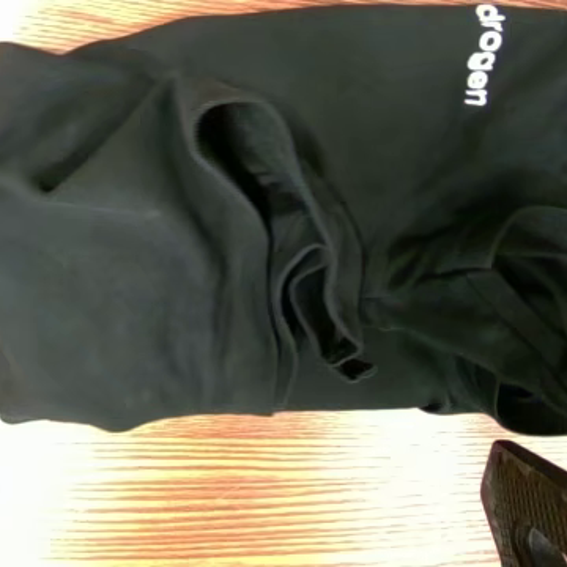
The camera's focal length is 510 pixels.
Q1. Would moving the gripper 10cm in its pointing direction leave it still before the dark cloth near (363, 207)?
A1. yes

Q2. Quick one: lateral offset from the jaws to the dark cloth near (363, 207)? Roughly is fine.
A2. Probably 6cm right.

